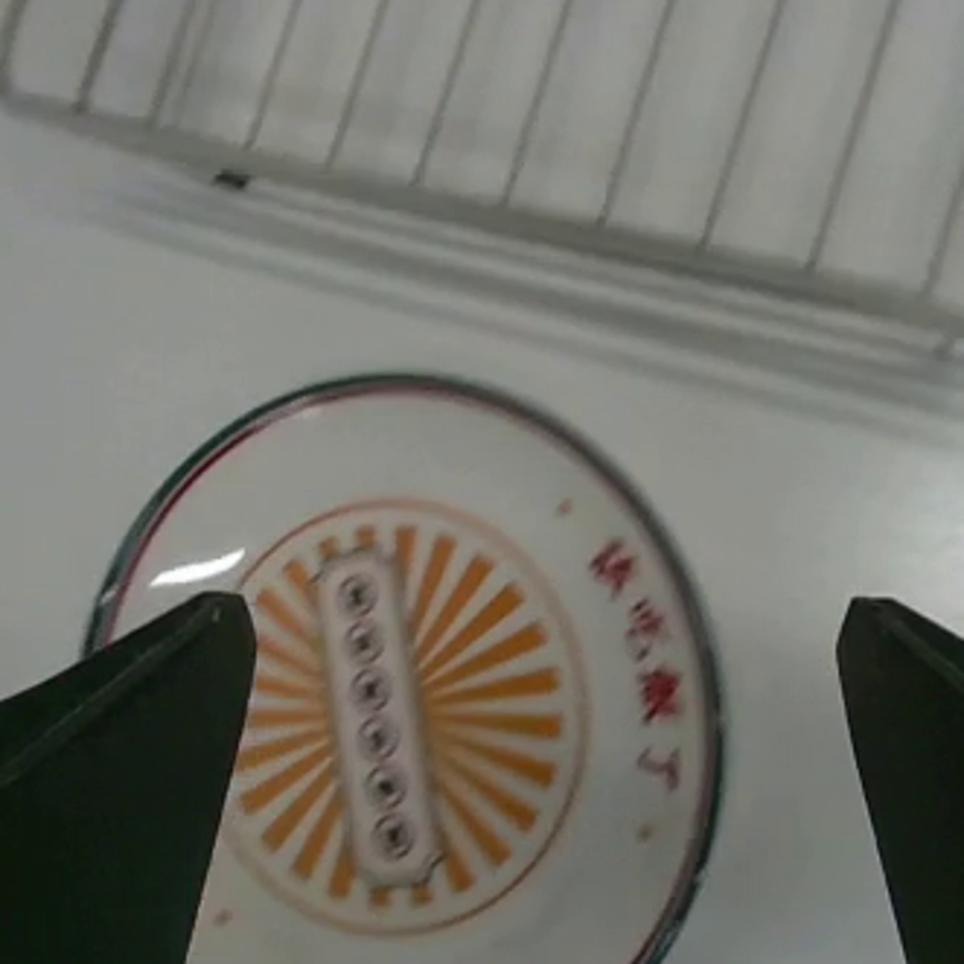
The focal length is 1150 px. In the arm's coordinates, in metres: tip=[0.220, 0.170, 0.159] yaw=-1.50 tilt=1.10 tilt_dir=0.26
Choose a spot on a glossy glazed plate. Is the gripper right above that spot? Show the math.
Glossy glazed plate: at (473, 808)
Spot straight below the gripper: (763, 659)
Offset right in the picture: about -0.083 m
Offset up in the picture: about -0.040 m
Picture right, in the arm's axes = (cos(yaw), sin(yaw)) = (cos(-1.50), sin(-1.50)) = (0.071, -0.997)
Picture up, in the arm's axes = (-sin(yaw), cos(yaw)) = (0.997, 0.071)
Move = offset right * picture right + offset up * picture up = -0.083 * (0.071, -0.997) + (-0.040) * (0.997, 0.071) = (-0.046, 0.080) m
New position = tip + move = (0.220, 0.170) + (-0.046, 0.080) = (0.174, 0.250) m
Length of the move = sqrt((-0.046)^2 + 0.080^2) = 0.092 m
Lined up (within 0.02 m)? 0.092 >= 0.02, so no
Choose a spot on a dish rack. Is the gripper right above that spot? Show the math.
Dish rack: at (773, 42)
Spot straight below the gripper: (763, 659)
Offset right in the picture: about 0.012 m
Offset up in the picture: about 0.176 m
Picture right, in the arm's axes = (cos(yaw), sin(yaw)) = (cos(-1.50), sin(-1.50)) = (0.071, -0.997)
Picture up, in the arm's axes = (-sin(yaw), cos(yaw)) = (0.997, 0.071)
Move = offset right * picture right + offset up * picture up = 0.012 * (0.071, -0.997) + 0.176 * (0.997, 0.071) = (0.176, 0.001) m
New position = tip + move = (0.220, 0.170) + (0.176, 0.001) = (0.396, 0.171) m
Length of the move = sqrt(0.176^2 + 0.001^2) = 0.176 m
Lined up (within 0.02 m)? 0.176 >= 0.02, so no
